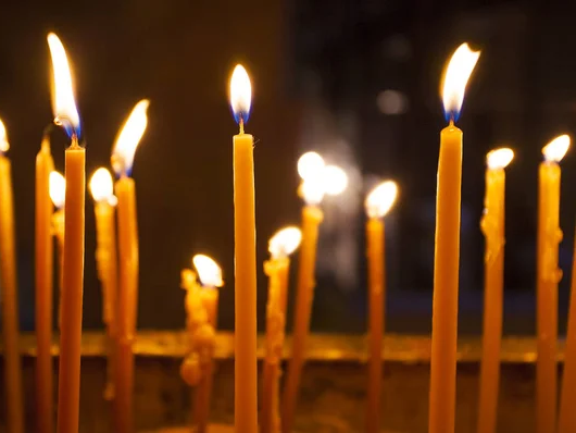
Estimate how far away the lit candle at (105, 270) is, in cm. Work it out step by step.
Edges: (96, 169), (113, 398)
Physical size ≈ 9.0 cm
Apparent size = √((113 − 96)² + (398 − 169)²) = 230 px
Focal length ≈ 1560 px
Depth = focal length × physical size ÷ apparent size = 1560 × 9.0 ÷ 230 = 61.0 cm
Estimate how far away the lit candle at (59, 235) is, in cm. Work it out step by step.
Edges: (58, 171), (58, 325)
Physical size ≈ 6.1 cm
Apparent size = 325 − 171 = 154 px
Depth = focal length × physical size ÷ apparent size = 1560 × 6.1 ÷ 154 = 61.8 cm
